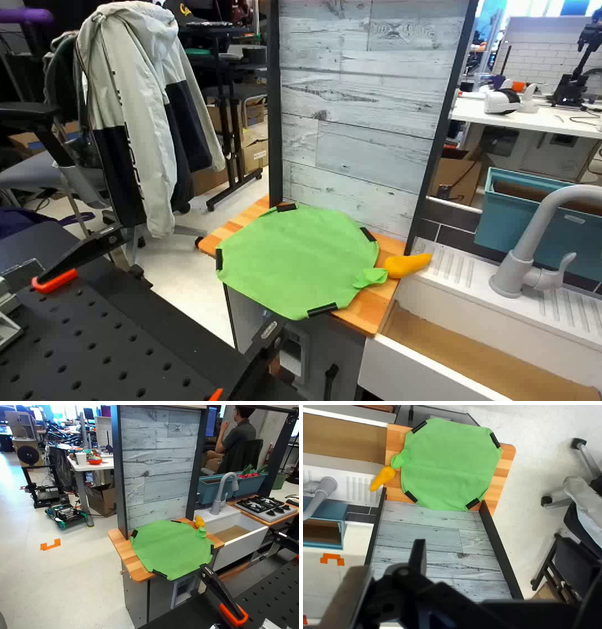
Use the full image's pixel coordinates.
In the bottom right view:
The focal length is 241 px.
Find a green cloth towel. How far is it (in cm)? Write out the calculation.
Pixel: (451, 464)
Opposite edges: (401, 450), (491, 479)
Span in pixels = √((491 − 401)² + (479 − 450)²) = 95 px
Actual span ≈ 29.9 cm
Distance from the camera = focal length × actual span ÷ span in pixels = 241 × 29.9 ÷ 95 = 75.9 cm
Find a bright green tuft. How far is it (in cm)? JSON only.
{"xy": [399, 460], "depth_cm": 73.8}
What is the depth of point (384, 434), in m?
0.783
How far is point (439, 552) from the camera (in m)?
0.655
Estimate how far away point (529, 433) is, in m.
1.275
